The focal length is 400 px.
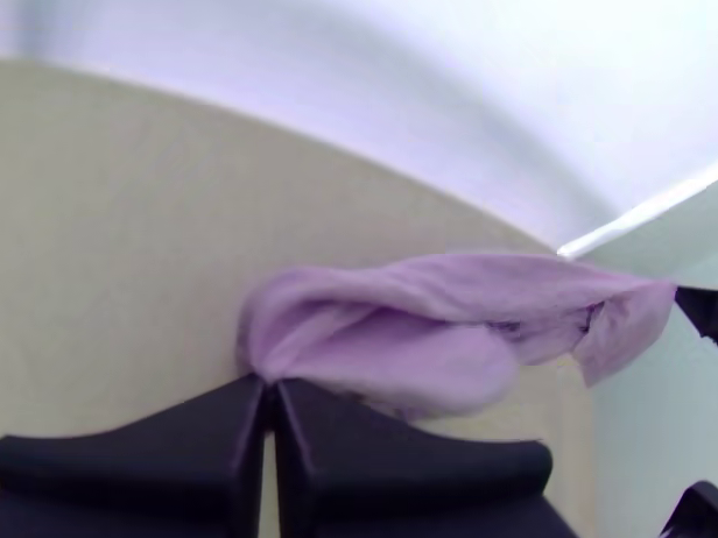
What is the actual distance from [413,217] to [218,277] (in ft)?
0.95

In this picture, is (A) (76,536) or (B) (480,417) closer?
(A) (76,536)

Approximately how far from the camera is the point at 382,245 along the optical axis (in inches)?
18.23

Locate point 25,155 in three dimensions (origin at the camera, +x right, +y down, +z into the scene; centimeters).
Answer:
(-27.1, -10.0, 24.0)

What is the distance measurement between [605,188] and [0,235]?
1074 millimetres

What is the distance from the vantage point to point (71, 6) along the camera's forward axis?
28.6 cm

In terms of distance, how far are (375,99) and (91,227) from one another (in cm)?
41.0

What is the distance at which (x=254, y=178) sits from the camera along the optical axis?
1.261ft

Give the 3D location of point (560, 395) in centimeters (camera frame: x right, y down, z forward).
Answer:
(37.2, 21.6, 63.4)

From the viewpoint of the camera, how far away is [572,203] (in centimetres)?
87.8

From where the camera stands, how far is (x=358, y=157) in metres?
0.50

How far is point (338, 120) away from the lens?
0.56 meters

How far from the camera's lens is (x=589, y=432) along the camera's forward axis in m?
0.69

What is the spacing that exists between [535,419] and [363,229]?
0.40m

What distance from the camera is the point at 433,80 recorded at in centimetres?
51.0

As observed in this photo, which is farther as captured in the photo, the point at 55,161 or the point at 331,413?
the point at 55,161

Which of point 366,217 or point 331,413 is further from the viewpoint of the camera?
point 366,217
